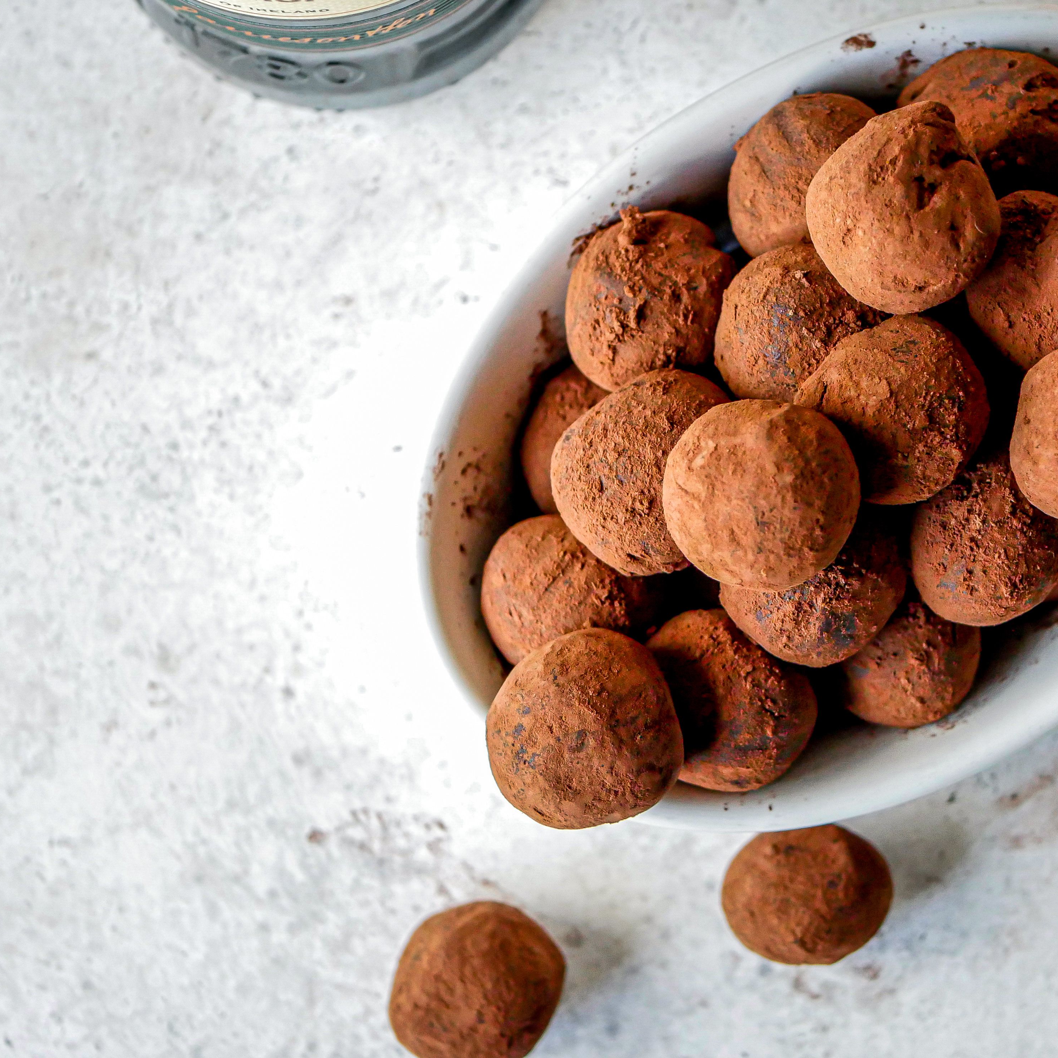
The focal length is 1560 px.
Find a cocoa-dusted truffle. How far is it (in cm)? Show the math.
Location: (903, 211)
Edge pixels: (899, 311), (907, 107)
Apparent span = √((907 - 899)² + (311 - 107)²) = 204 px
Physical span ≈ 3.2 cm
Depth = focal length · physical span / apparent span = 1560 · 3.2 / 204 = 24.5 cm
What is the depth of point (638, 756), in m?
0.259
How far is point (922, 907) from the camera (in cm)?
35.3
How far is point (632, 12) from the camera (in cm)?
34.4
